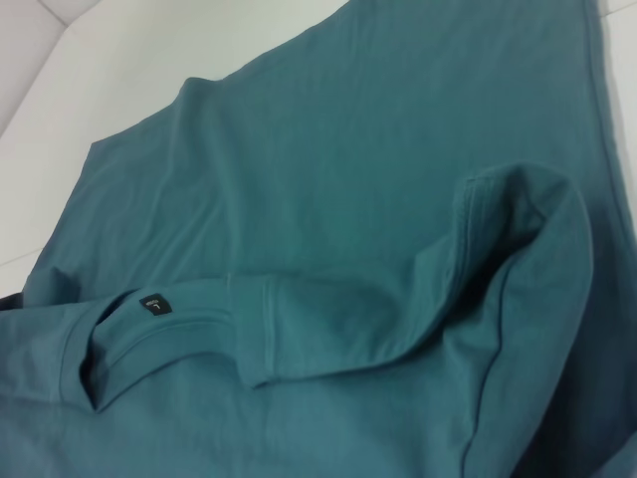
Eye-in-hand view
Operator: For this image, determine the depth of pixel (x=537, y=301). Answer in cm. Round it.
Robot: 25 cm.
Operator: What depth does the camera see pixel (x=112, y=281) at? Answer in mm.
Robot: 479 mm.
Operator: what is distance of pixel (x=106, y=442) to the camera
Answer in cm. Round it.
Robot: 37 cm.
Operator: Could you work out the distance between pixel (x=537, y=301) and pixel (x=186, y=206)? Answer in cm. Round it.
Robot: 30 cm.
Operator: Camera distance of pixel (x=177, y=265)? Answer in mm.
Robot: 435 mm.
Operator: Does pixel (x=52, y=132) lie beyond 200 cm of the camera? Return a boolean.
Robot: False
